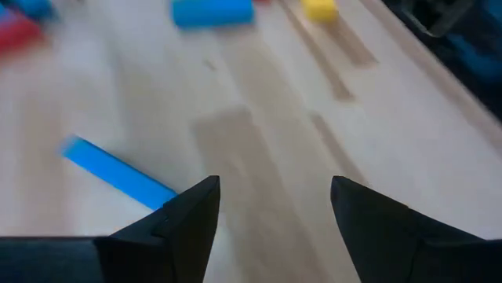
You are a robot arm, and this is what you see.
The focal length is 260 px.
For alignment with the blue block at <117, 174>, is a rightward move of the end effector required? no
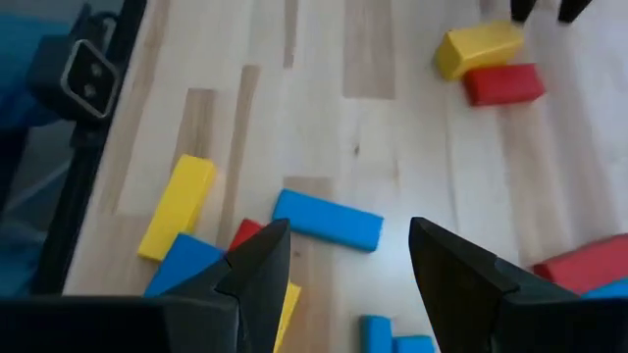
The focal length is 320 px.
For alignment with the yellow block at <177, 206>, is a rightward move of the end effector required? no
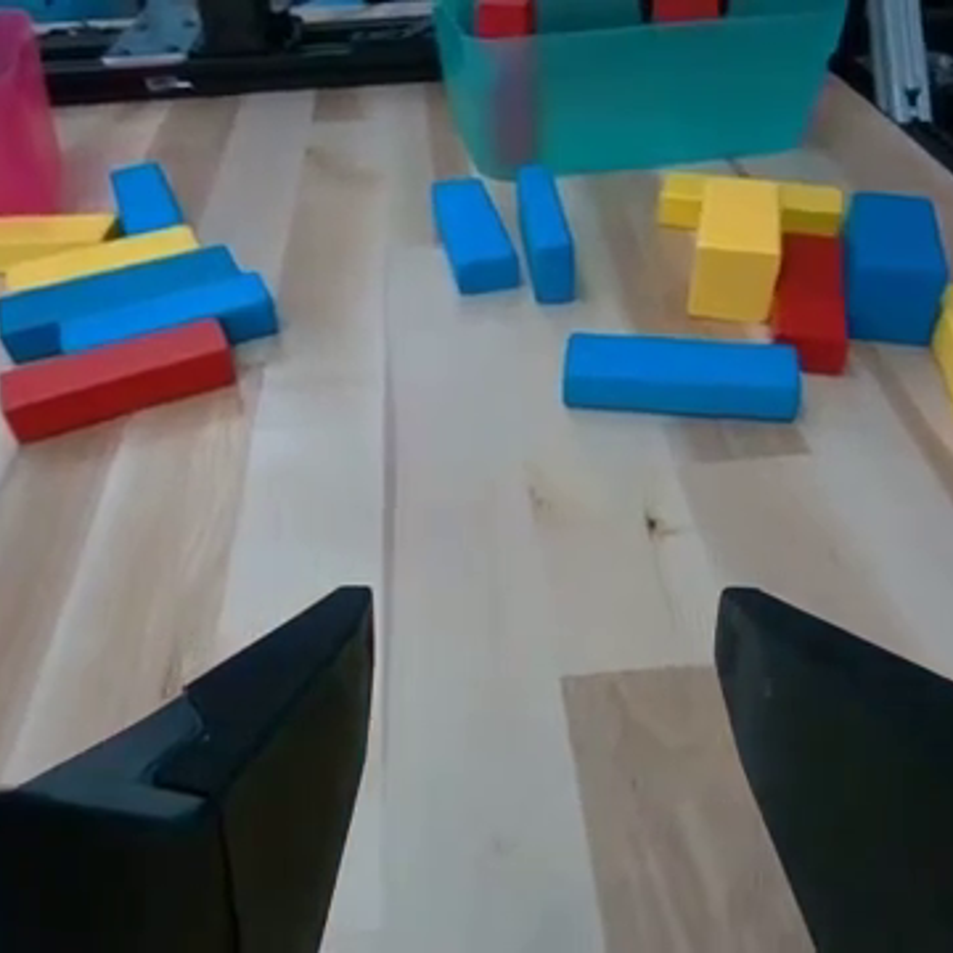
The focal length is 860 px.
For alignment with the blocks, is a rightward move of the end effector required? yes
